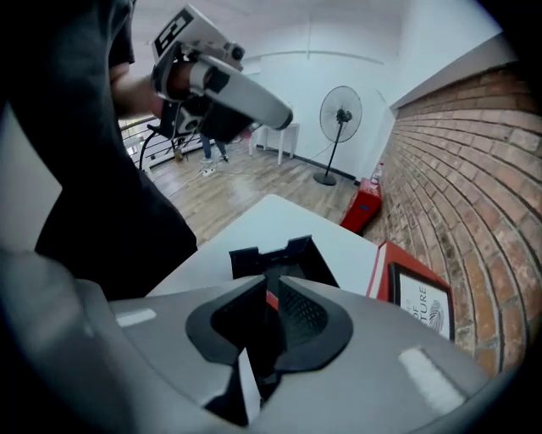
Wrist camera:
Measured in 3D, the distance from pixel (288, 236) to pixel (242, 297) is 0.2 m.
In this image, the depth of pixel (227, 178) is roughly 1.9 m.
In camera coordinates, pixel (282, 138) has a depth of 2.1 m.
Seen from the camera, pixel (174, 157) lies at a depth of 2.4 m.
Checking pixel (242, 297) against pixel (255, 197), the one with less depth is pixel (242, 297).
From the camera's viewpoint, the farther of pixel (288, 236) and pixel (307, 202) is pixel (307, 202).
